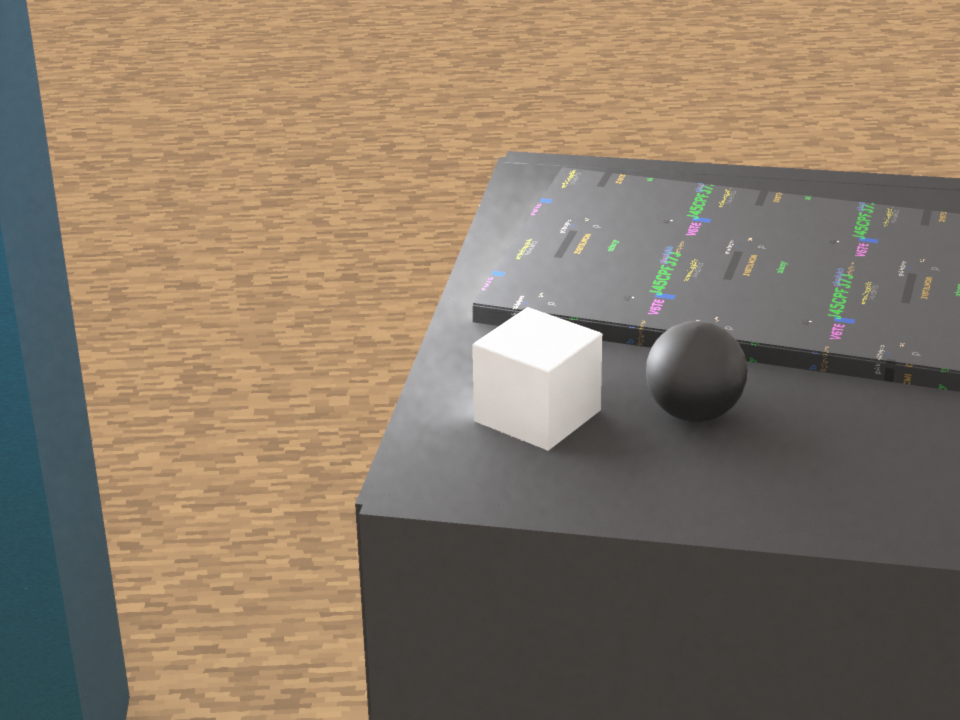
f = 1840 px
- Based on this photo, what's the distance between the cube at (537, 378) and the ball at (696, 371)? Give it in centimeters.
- In the real scene, the cube at (537, 378) and the ball at (696, 371) are separated by 6.6 cm, point to point.
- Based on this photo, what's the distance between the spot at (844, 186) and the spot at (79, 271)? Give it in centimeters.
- In the real scene, the spot at (844, 186) and the spot at (79, 271) are separated by 296.6 cm, point to point.
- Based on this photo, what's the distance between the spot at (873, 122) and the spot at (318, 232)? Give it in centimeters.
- In the real scene, the spot at (873, 122) and the spot at (318, 232) are separated by 138.3 cm, point to point.
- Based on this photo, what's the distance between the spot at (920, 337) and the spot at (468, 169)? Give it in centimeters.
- In the real scene, the spot at (920, 337) and the spot at (468, 169) are separated by 337.4 cm, point to point.
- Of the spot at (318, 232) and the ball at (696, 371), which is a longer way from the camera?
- Between the spot at (318, 232) and the ball at (696, 371), the one lying at greater depth is the spot at (318, 232).
